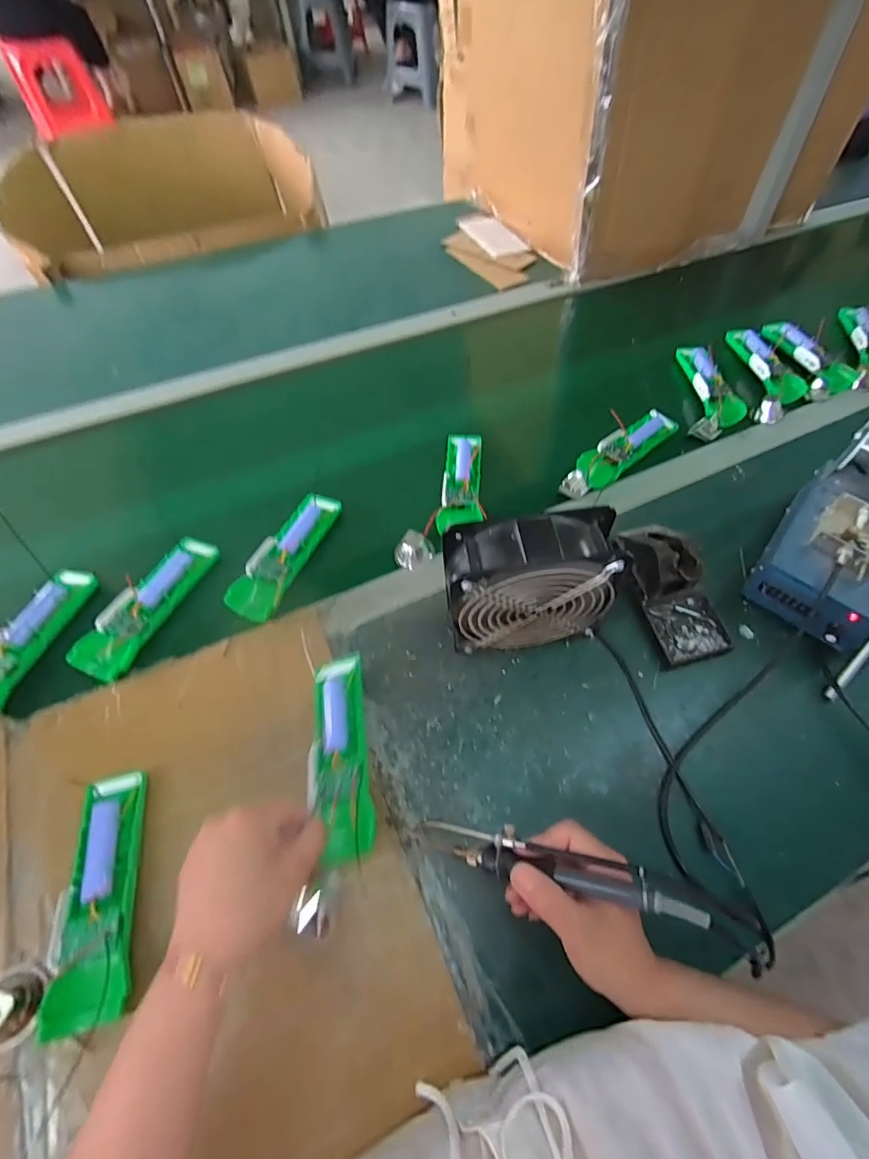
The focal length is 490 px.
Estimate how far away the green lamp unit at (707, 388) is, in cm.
68.1
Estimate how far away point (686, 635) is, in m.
0.503
